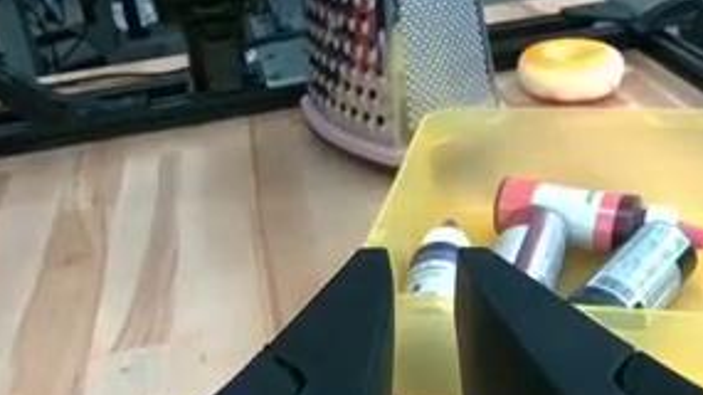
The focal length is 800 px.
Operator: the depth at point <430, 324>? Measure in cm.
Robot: 35.3 centimeters
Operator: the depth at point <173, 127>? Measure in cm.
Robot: 67.3 centimeters
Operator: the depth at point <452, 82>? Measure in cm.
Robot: 53.9 centimeters
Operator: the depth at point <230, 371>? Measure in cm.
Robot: 40.7 centimeters
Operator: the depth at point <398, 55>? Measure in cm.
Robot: 51.9 centimeters
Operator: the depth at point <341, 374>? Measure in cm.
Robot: 7.1 centimeters
